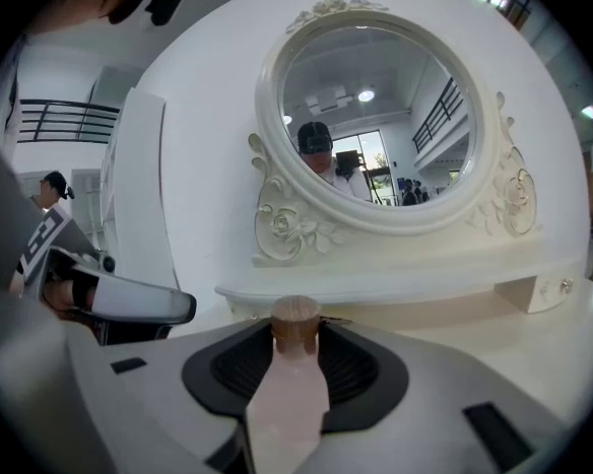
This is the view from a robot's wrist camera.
[request] Which one is closer up, point (430, 259) or the round wooden cap at (295, 322)?
[reply] The round wooden cap at (295, 322)
[request] Which one is closer up, point (253, 209) or point (273, 102)?
[reply] Point (273, 102)
[request] Which one is closer up, point (305, 164) or point (409, 300)?
[reply] Point (409, 300)
[request] What's the z-distance of point (294, 258) from the camera?
[reply] 331 mm
